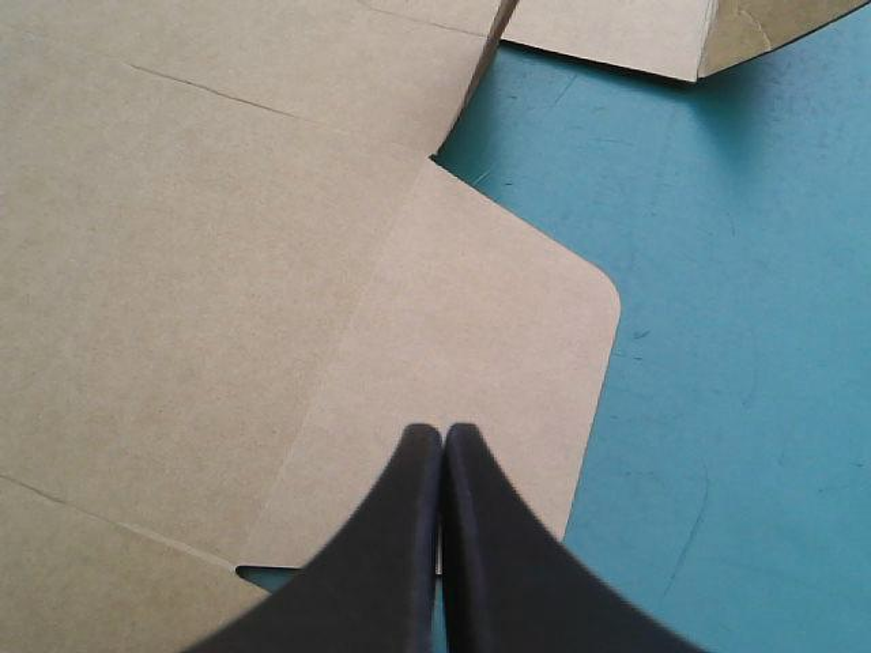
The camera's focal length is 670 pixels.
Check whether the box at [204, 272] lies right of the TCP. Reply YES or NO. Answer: NO
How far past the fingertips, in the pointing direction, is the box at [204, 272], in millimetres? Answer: approximately 159 millimetres
